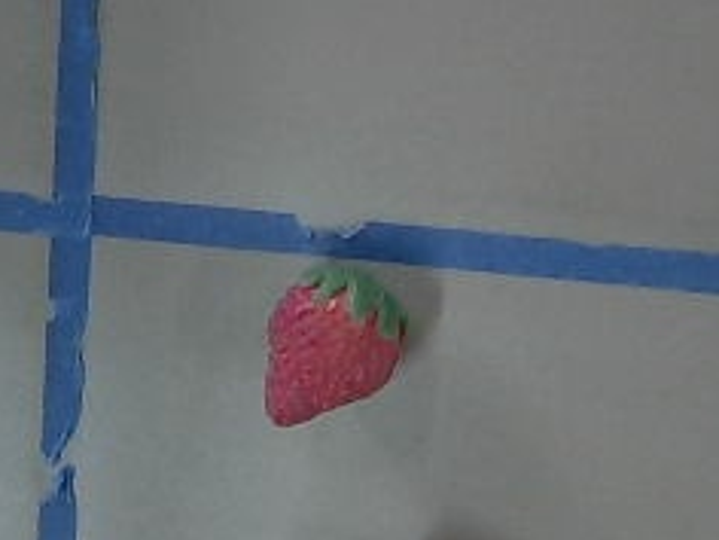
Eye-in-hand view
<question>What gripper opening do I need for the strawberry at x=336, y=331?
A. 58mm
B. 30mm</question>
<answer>B. 30mm</answer>
